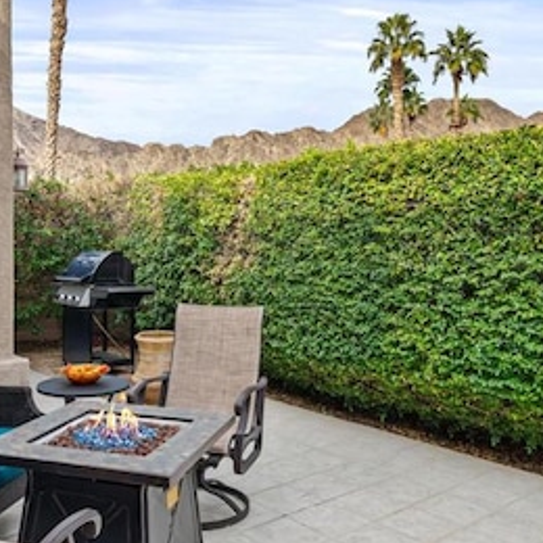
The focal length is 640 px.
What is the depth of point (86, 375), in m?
4.623
